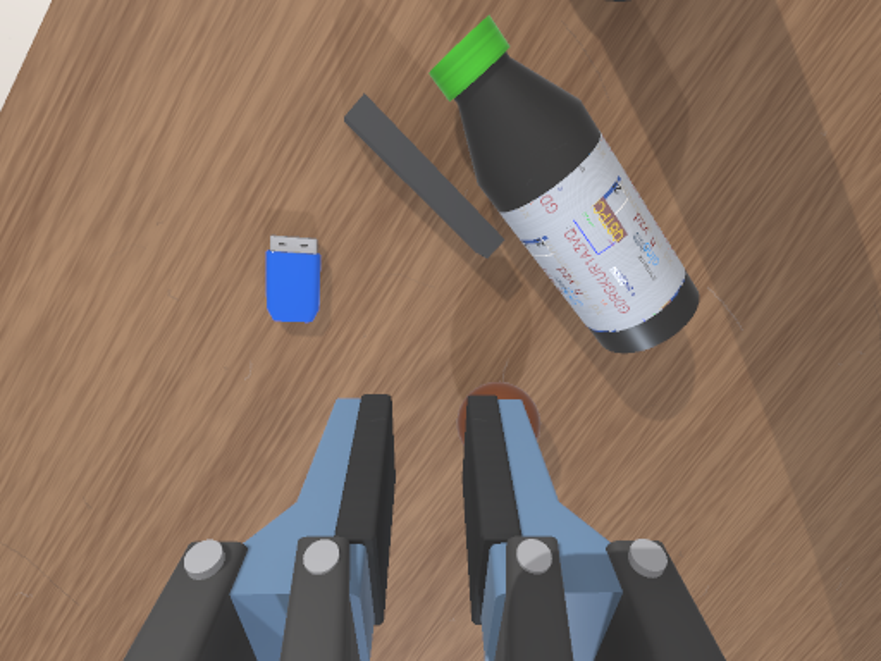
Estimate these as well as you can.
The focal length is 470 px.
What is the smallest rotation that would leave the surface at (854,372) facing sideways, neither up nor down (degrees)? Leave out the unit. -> 90
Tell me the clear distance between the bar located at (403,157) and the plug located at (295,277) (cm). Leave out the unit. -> 4.6
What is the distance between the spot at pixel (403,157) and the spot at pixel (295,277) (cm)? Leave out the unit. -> 7.2
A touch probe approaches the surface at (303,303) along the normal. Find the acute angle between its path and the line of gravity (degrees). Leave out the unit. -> 2
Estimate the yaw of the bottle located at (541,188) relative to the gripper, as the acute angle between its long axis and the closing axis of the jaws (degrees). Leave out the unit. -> 48
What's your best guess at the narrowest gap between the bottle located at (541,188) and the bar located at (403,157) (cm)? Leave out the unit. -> 0.5
